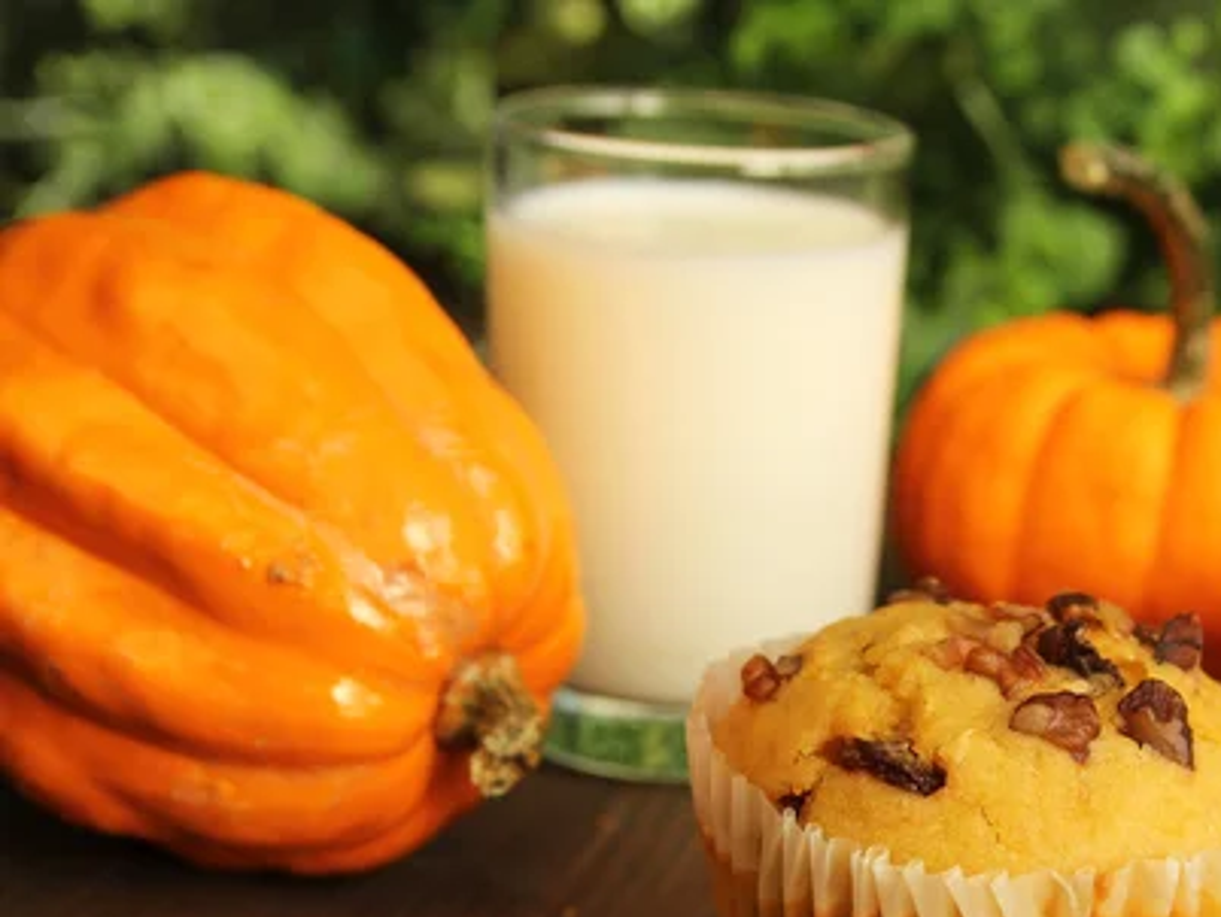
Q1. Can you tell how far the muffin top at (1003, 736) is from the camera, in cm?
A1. approx. 39.1 centimetres

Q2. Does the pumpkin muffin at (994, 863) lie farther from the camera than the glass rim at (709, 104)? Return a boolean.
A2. false

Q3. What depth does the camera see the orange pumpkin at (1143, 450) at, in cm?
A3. approx. 49.8 centimetres

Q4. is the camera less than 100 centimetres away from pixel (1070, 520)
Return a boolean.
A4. true

